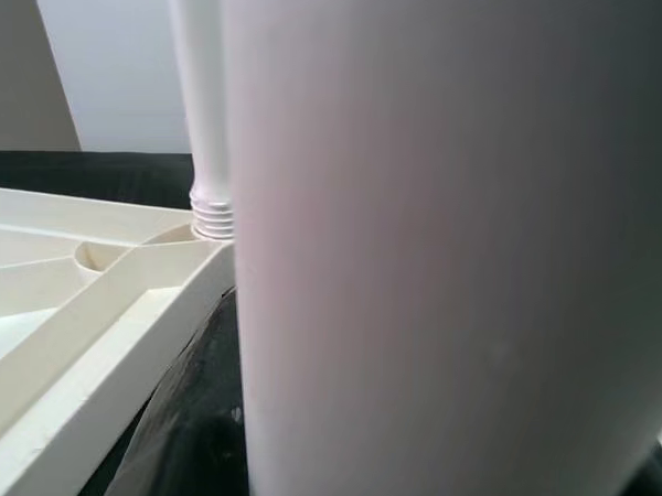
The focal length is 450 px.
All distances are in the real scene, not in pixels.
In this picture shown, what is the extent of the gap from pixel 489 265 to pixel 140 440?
2.08 inches

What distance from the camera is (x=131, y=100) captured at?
455 millimetres

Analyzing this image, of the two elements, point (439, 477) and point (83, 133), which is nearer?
point (439, 477)

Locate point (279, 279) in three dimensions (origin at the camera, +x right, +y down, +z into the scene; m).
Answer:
(-0.007, 0.004, 0.065)

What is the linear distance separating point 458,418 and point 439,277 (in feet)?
0.073

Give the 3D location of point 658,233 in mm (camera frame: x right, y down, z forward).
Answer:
(38, -2, 51)

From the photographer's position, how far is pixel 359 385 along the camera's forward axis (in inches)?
2.46

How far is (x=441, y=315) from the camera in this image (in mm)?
57

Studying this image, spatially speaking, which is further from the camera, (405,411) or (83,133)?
(83,133)

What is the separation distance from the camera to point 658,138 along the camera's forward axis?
0.047 meters

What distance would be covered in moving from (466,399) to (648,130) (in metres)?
0.039

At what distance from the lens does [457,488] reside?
0.068 metres

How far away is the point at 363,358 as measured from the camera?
0.200 feet

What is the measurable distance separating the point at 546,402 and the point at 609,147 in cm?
3.5

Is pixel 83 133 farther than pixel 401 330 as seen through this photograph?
Yes

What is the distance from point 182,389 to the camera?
0.217ft

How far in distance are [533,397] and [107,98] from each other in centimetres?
50.7

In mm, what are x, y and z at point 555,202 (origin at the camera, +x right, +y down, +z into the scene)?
(25, -5, 50)

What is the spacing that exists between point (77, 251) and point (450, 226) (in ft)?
0.808

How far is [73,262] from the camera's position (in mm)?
236

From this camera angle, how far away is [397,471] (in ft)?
0.221
